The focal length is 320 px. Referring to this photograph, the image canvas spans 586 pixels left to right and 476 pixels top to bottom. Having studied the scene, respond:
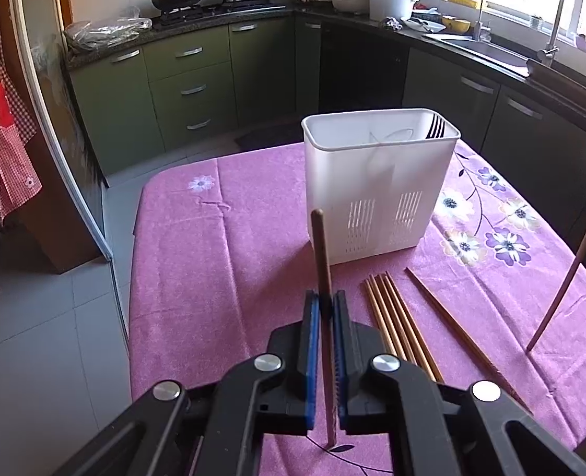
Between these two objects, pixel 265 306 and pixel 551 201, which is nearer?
pixel 265 306

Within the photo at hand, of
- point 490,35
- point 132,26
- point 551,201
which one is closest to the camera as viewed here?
point 551,201

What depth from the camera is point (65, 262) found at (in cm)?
123.7

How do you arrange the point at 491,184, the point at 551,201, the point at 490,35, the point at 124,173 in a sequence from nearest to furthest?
the point at 491,184 < the point at 551,201 < the point at 490,35 < the point at 124,173

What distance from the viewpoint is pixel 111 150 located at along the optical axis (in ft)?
5.117

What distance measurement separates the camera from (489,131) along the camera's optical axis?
0.853 meters

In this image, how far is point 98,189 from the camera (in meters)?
1.515

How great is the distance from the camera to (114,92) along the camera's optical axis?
1346 millimetres

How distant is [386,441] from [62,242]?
1.447m

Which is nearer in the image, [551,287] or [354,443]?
[354,443]

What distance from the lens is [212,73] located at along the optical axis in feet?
5.108

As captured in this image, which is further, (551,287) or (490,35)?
(490,35)

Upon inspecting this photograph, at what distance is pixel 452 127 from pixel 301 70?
1.687m

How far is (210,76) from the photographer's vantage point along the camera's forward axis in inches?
61.56

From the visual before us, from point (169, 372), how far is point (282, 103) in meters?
1.912

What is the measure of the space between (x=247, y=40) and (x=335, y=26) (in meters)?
0.512

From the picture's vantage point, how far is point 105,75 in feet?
4.120

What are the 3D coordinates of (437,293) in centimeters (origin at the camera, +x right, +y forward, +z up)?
(15.9, 32.8, -6.4)

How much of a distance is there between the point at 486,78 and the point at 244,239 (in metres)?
0.900

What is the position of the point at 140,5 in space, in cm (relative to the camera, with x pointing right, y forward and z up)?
(-98.8, 142.9, 140.0)

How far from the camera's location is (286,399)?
7.2cm

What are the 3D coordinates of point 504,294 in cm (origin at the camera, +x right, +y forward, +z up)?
(24.7, 31.6, -7.0)

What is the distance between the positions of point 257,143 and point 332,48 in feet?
2.387
